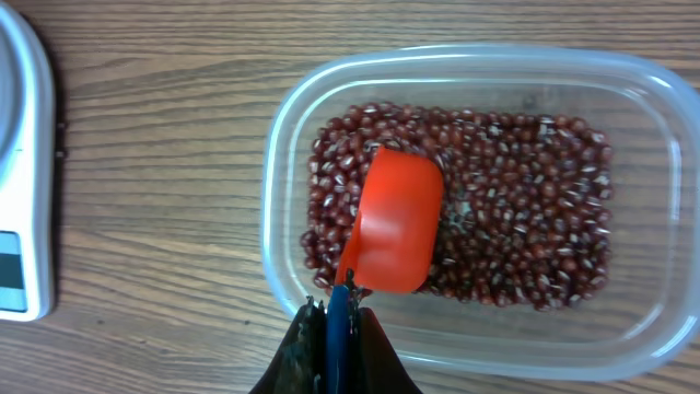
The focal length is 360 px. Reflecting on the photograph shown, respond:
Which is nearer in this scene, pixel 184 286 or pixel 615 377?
pixel 615 377

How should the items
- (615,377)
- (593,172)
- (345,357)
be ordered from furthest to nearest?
(615,377)
(593,172)
(345,357)

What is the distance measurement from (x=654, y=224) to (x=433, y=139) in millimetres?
126

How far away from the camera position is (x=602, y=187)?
0.509 feet

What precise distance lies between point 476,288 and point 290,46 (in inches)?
6.82

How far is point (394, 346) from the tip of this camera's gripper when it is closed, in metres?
0.126

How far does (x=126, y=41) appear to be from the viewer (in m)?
0.238

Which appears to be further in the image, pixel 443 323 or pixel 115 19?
pixel 115 19

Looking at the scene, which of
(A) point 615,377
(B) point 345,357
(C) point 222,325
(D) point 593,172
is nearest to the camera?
(B) point 345,357

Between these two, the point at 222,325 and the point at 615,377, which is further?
the point at 222,325

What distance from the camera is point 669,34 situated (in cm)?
18.1

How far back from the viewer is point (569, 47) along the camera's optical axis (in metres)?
0.189

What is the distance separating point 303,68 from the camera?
215mm

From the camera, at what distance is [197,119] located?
228 mm

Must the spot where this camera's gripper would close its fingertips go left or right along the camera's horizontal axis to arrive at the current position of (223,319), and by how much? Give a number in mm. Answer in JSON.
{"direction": "left", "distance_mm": 78}

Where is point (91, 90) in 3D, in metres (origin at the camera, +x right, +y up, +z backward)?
(-0.176, 0.072, -0.243)

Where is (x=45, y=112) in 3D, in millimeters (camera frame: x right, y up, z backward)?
(-198, 54, -230)

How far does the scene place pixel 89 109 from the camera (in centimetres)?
24.3

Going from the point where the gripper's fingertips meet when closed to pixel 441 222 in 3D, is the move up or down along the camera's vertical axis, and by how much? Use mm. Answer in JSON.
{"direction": "up", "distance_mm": 21}

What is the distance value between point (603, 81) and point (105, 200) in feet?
0.933

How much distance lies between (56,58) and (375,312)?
27.8 centimetres

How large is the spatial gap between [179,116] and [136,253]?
0.096 metres

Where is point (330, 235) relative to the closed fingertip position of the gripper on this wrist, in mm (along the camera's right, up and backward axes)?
(-7, 16, -68)

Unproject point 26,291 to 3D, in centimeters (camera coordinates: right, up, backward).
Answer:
(-21.1, -6.3, -23.2)

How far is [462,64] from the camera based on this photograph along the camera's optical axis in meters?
0.129

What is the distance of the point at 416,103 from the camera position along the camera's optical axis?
0.160 m

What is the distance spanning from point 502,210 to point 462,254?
0.093 ft
